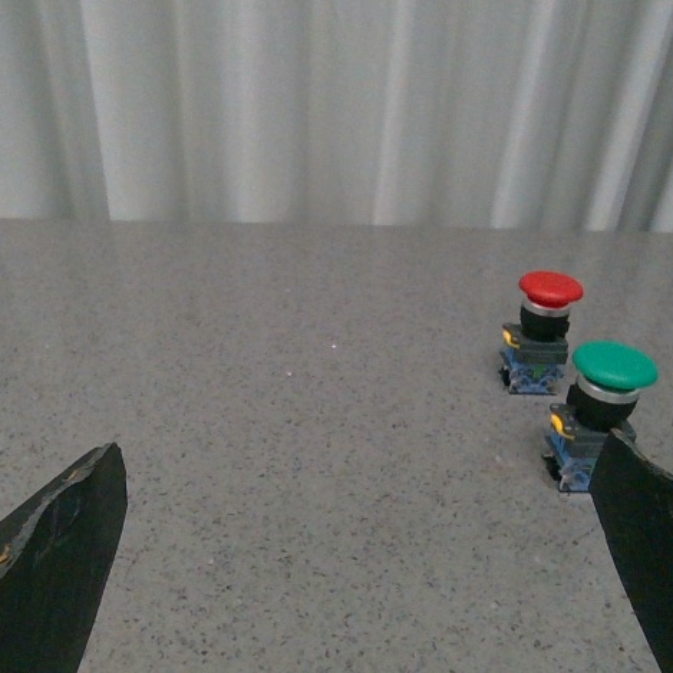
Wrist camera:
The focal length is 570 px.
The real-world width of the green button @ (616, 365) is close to 1.4 in.
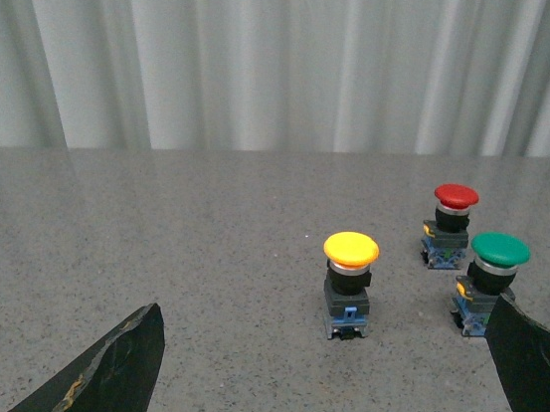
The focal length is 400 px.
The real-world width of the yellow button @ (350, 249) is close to 1.5 in.
